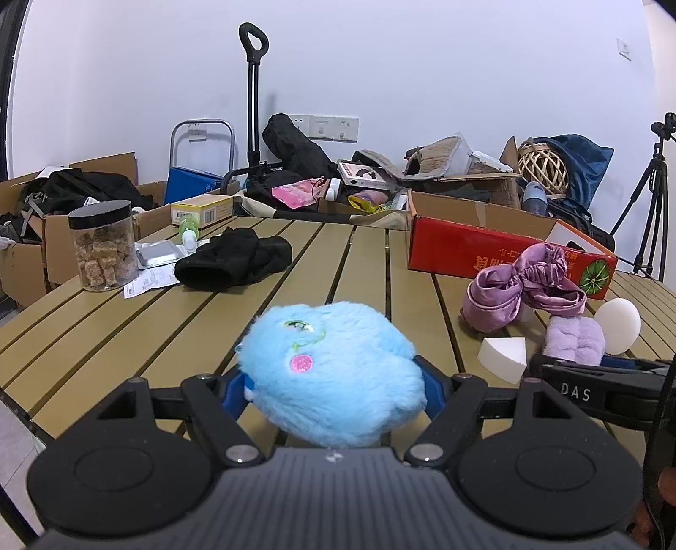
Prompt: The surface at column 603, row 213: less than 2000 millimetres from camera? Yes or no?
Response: yes

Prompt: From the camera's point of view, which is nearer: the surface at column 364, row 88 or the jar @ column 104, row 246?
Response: the jar @ column 104, row 246

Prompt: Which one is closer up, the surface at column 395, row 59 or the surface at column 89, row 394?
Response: the surface at column 89, row 394

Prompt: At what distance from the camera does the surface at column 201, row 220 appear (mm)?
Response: 518 millimetres

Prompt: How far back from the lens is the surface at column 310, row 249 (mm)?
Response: 461 millimetres

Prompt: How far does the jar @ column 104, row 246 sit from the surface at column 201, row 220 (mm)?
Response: 240 millimetres

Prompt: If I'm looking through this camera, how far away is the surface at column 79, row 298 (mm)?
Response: 281 millimetres

